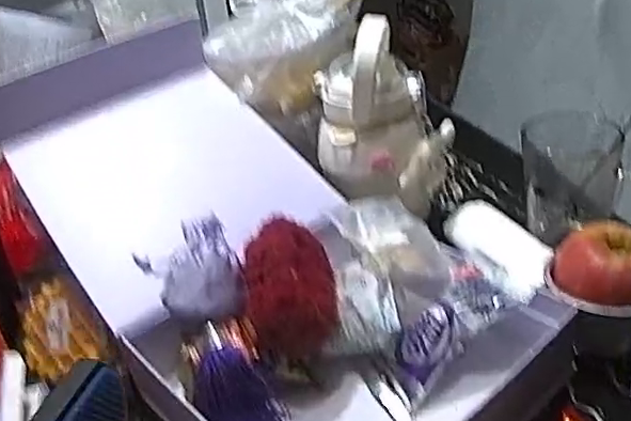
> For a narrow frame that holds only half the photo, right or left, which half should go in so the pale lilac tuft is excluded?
Right
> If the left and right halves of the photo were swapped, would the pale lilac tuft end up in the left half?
No
